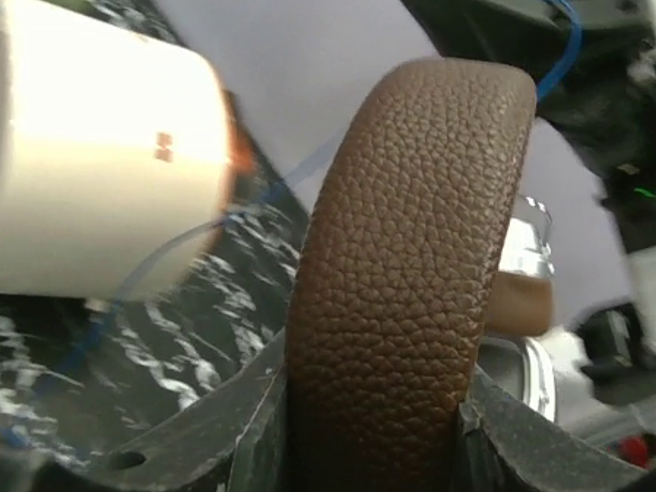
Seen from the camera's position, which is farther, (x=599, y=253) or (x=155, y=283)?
(x=599, y=253)

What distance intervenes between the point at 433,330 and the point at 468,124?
0.04 metres

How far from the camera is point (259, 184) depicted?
0.95 m

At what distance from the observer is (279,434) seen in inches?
3.95

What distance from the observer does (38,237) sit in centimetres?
49.4

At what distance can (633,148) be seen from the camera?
0.39 meters

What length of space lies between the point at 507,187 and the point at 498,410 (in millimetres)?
38

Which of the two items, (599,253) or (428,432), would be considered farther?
(599,253)

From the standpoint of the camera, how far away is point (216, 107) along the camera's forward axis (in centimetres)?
54.3

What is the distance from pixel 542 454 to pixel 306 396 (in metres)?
0.04

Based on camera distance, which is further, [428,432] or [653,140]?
[653,140]

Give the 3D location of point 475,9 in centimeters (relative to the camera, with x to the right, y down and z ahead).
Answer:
(7.4, -11.8, 31.1)

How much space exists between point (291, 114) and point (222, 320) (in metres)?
0.37

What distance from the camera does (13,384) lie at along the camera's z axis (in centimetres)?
57.8

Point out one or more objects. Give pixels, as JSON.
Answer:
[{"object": "band", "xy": [412, 219]}]

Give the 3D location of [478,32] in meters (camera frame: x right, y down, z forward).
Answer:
(0.078, -0.110, 0.322)

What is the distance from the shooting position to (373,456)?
0.333ft

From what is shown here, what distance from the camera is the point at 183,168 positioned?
0.51m
